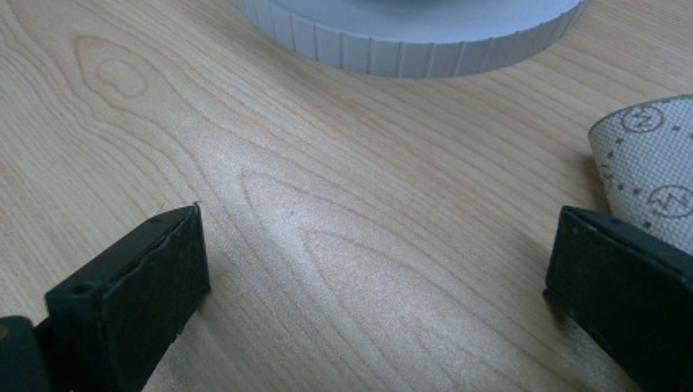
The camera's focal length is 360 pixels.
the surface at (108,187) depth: 4.3 inches
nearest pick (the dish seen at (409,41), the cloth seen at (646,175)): the cloth
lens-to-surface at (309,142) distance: 4.6 inches
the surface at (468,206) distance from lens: 4.1 inches
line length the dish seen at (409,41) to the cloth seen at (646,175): 3.0 inches
